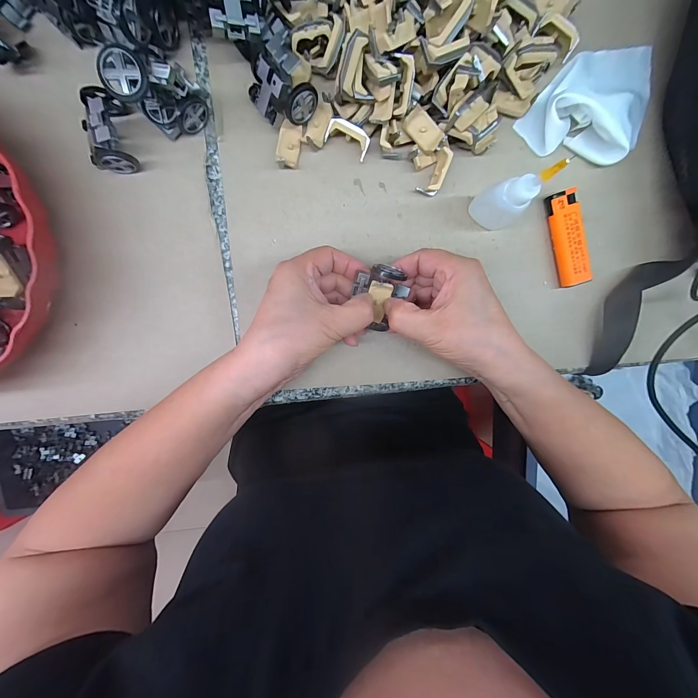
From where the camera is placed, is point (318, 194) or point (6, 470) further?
point (6, 470)

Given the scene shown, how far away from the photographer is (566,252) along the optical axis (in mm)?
257

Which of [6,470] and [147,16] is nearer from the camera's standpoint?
[147,16]

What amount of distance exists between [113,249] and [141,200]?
4.8 cm

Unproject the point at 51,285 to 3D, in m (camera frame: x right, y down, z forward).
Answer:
(-0.233, -0.049, 0.230)

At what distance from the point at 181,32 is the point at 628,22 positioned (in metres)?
0.369

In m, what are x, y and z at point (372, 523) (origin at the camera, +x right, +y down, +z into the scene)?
(0.014, 0.106, 0.178)

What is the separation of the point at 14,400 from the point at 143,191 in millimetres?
227

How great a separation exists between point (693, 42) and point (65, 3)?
17.67 inches

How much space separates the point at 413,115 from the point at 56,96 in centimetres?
29.0

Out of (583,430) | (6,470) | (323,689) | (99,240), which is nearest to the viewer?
(323,689)

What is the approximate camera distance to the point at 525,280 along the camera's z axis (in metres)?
0.272

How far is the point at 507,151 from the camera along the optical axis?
254 mm

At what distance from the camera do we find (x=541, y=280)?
0.271 meters

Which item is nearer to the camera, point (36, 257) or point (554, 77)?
point (36, 257)

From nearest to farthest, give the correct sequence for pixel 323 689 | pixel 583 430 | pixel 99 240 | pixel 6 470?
pixel 323 689 → pixel 583 430 → pixel 99 240 → pixel 6 470

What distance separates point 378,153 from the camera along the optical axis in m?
0.248

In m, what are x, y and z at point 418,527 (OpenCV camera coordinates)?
(0.042, 0.106, 0.176)

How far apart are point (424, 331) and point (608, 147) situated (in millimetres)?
224

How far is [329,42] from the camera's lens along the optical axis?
0.219 metres

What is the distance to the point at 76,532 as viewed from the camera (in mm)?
187

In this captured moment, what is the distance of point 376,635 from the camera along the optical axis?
13.0cm

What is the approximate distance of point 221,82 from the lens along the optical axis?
238mm
